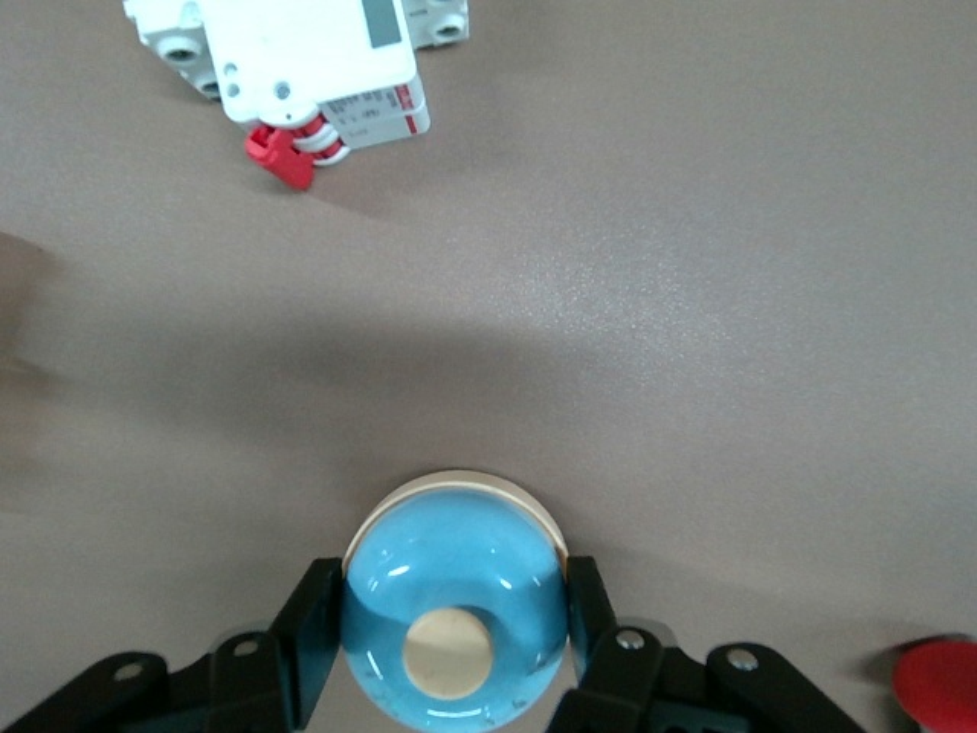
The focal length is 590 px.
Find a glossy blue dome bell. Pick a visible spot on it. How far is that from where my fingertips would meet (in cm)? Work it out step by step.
Where the fingertips would meet: pixel (453, 584), depth ≈ 16.4 cm
Glossy blue dome bell: pixel (454, 605), depth ≈ 13.0 cm
Forward = object depth − fingertip depth = 13.0 − 16.4 = -3.4 cm
Right of the fingertips ≈ 0.2 cm
Down from the fingertips ≈ -0.8 cm
Total distance = √(forward² + right² + down²) = √((-3.4)² + 0.2² + (-0.8)²) = 3.5 cm
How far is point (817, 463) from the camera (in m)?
0.169
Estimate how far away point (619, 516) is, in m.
0.169
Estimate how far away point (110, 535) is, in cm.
17.0
